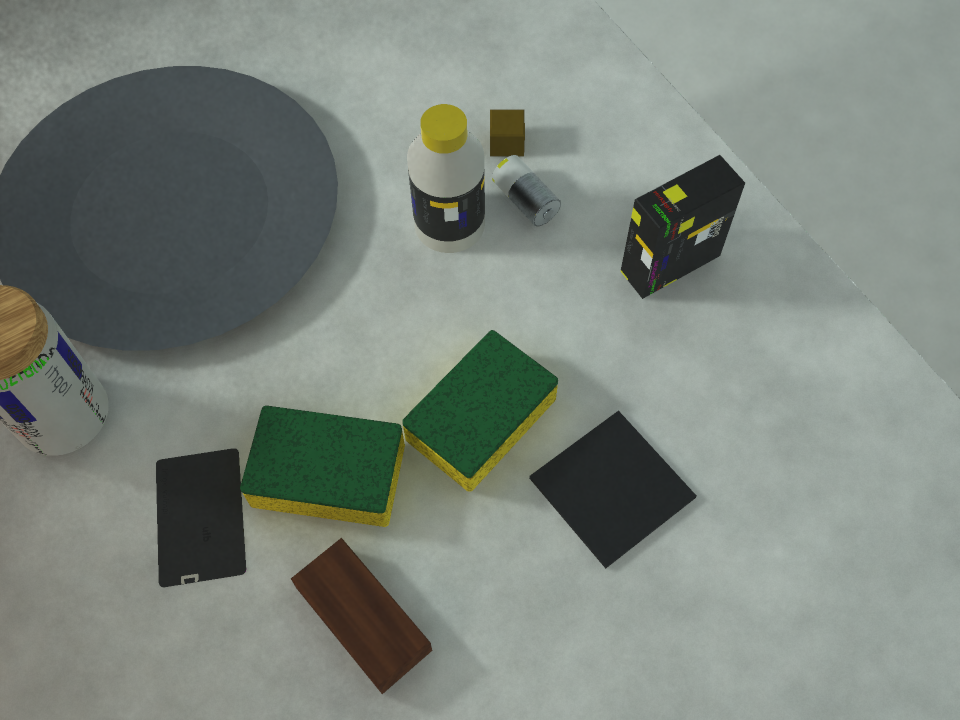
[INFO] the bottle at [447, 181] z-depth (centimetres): 70.3
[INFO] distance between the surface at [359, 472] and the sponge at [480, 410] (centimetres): 8.6
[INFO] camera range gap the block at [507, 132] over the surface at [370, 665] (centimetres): 17.6
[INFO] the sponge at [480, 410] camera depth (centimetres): 68.2
